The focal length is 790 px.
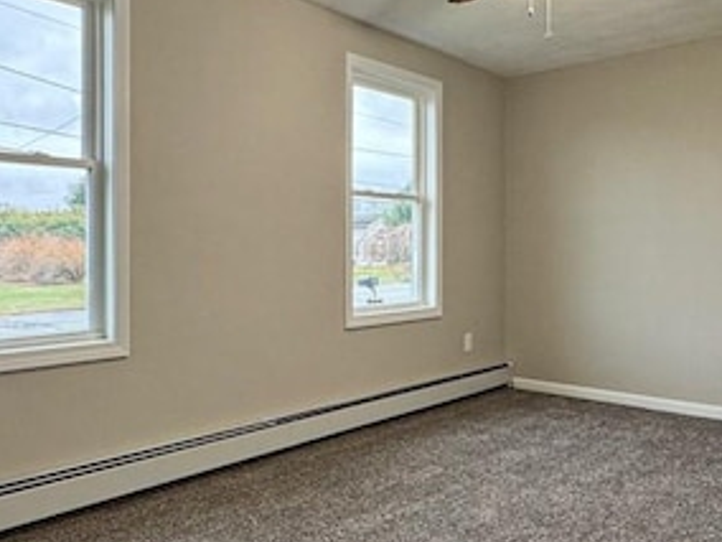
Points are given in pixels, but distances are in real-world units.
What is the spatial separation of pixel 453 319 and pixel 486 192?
980 millimetres

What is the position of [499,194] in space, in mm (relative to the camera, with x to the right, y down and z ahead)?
(993, -557, 5812)

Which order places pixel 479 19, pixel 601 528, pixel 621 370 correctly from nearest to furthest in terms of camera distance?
pixel 601 528
pixel 479 19
pixel 621 370

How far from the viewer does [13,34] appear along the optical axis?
117 inches

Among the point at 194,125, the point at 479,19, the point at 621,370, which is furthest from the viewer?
the point at 621,370

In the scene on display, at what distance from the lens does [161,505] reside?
3211 millimetres

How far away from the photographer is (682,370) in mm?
5044

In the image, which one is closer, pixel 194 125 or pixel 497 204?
pixel 194 125

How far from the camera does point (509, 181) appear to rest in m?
5.84

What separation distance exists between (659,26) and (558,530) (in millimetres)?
3042

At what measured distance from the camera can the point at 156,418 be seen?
3431 millimetres

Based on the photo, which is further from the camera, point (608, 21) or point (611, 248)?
point (611, 248)

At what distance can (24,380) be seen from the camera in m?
2.93

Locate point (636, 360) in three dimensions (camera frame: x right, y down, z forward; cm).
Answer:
(177, 57, 524)

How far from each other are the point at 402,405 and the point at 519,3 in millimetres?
2369

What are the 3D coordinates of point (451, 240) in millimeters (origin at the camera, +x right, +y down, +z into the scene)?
(590, -207, 5321)

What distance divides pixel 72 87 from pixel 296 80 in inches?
50.8

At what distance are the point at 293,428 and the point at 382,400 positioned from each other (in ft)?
2.48

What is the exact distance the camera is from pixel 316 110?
4261 millimetres

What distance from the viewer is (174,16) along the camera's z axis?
11.4 ft

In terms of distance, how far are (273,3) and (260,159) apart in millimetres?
794

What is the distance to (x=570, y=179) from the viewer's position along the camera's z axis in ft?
18.2

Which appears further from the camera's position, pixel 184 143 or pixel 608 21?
pixel 608 21
